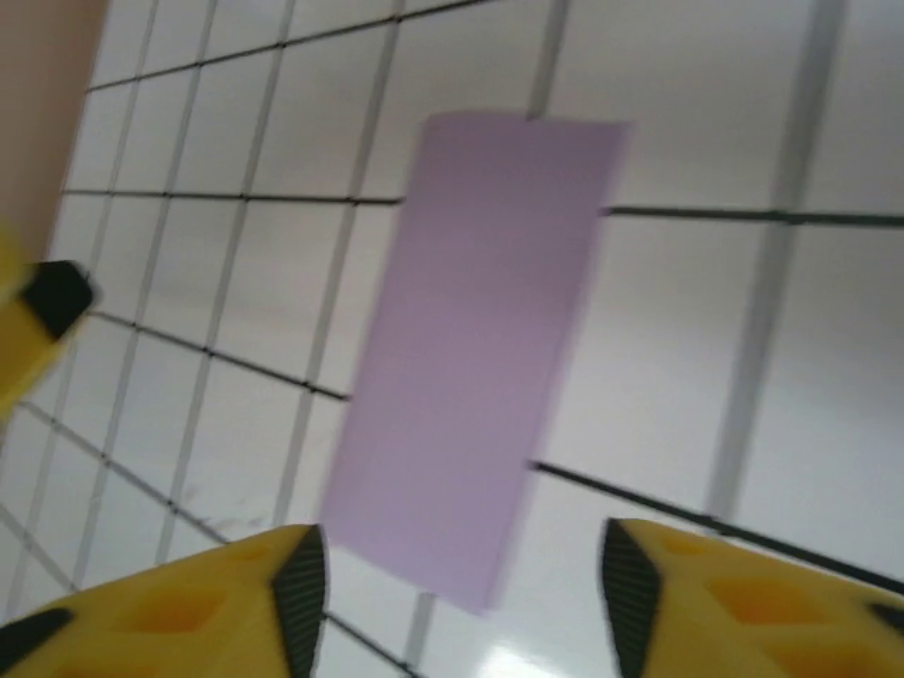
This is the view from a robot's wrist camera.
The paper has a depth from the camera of 23.7 cm.
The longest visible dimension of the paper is 20.3 cm.
